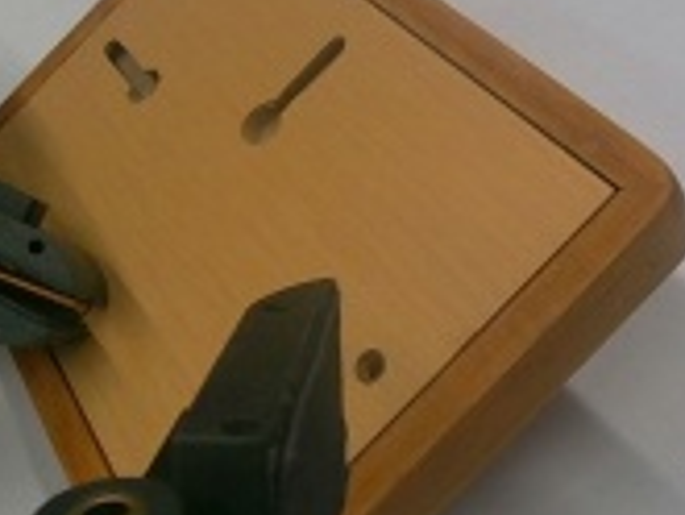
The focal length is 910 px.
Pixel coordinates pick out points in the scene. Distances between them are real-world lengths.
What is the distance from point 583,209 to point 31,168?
5.96 inches

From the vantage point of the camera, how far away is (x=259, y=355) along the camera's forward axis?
0.086 m

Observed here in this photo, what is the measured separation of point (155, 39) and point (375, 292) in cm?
10.5

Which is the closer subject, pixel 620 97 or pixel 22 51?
pixel 620 97

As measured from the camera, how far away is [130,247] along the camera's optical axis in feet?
0.683

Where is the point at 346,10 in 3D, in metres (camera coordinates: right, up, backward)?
(0.002, 0.054, -0.199)

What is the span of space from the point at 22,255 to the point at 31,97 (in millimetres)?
86

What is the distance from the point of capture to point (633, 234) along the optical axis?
0.140 metres

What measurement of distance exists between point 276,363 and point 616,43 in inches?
8.93

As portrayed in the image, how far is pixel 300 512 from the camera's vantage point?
77mm

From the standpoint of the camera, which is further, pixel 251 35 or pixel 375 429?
pixel 251 35

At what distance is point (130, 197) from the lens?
0.705 feet

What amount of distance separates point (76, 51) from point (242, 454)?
7.95 inches

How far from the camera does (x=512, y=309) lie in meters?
0.147

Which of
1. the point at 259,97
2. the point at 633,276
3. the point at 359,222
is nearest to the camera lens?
the point at 633,276

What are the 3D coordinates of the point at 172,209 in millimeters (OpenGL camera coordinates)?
(-37, 10, -205)

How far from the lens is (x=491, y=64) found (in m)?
0.170

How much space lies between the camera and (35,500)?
21.0 centimetres

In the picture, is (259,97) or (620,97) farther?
(620,97)

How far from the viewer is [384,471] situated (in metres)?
0.148

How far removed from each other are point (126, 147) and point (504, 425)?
120 millimetres

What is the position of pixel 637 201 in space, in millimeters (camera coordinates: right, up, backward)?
(48, 9, -142)

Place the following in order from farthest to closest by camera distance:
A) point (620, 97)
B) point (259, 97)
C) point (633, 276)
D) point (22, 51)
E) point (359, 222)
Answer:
point (22, 51)
point (620, 97)
point (259, 97)
point (359, 222)
point (633, 276)
